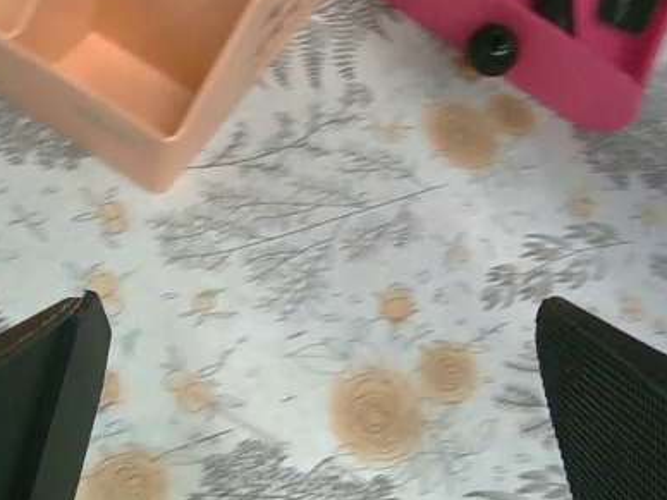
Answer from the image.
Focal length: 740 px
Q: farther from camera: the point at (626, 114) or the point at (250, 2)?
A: the point at (626, 114)
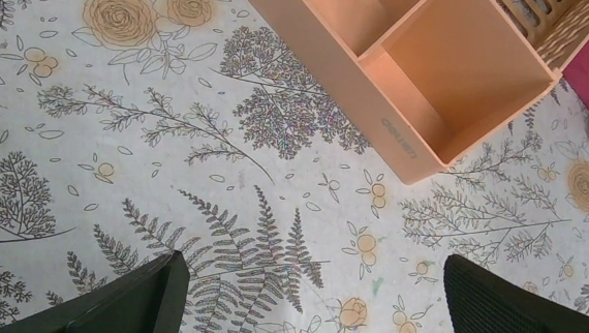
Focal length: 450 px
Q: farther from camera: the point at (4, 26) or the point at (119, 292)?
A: the point at (4, 26)
